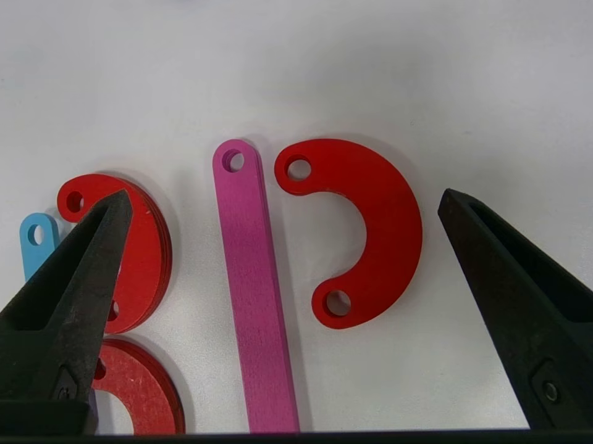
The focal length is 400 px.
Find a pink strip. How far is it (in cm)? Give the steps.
Pixel: (271, 407)
Opposite edges: (230, 290), (278, 283)
Size in the image = sqrt((278 - 230)**2 + (290 - 283)**2) = 49 px
Real size ~ 1.9 cm
Depth = focal length * real size / size in the image = 400 * 1.9 / 49 = 15.5 cm
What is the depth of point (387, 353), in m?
0.14
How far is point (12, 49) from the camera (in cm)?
20.5
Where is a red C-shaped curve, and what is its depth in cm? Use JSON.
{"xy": [351, 173], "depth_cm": 13.9}
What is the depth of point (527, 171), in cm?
12.7
